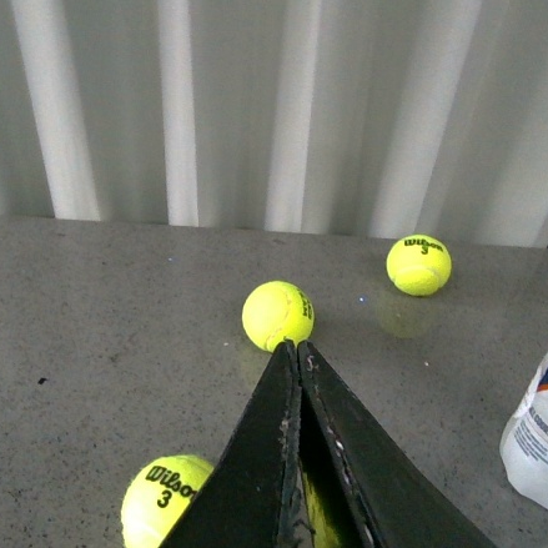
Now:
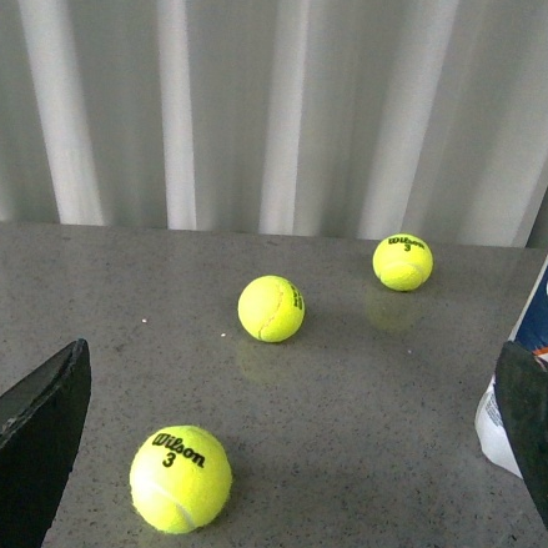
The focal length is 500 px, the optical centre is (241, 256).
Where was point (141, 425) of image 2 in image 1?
[136, 446]
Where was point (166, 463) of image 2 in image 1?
[161, 503]
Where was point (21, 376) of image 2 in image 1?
[8, 389]
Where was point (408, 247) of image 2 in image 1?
[426, 250]
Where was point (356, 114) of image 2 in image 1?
[370, 104]
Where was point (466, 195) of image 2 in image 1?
[485, 192]
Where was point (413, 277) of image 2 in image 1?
[430, 282]
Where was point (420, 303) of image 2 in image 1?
[436, 310]
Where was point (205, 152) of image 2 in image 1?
[208, 145]
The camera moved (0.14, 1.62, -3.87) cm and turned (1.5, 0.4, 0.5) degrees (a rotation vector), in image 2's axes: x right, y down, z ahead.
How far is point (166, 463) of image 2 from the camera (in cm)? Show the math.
Match in image 1: (161, 503)
Lens distortion: small
Corrected for the turn = (161, 503) rotated by (-1.5, -0.4, -0.5) degrees = (159, 521)
Shift in y = 521 − 463 = 58 px
Pixels from centre = 521 − 256 = 265 px
Depth = (focal length × move down − pixels from centre × move ahead) / shift = (500 × 1.62 − 265 × (-3.87)) / 58 = (810 − (-1025.55)) / 58 = 1835.55 / 58 = 31.6 cm
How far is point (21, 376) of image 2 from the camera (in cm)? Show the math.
Match in image 1: (8, 389)
Lens distortion: small
Corrected for the turn = (8, 389) rotated by (-1.5, -0.4, -0.5) degrees = (3, 406)
Shift in y = 406 − 376 = 30 px
Pixels from centre = 406 − 256 = 150 px
Depth = (focal length × move down − pixels from centre × move ahead) / shift = (500 × 1.62 − 150 × (-3.87)) / 30 = (810 − (-580.5)) / 30 = 1390.5 / 30 = 46.4 cm
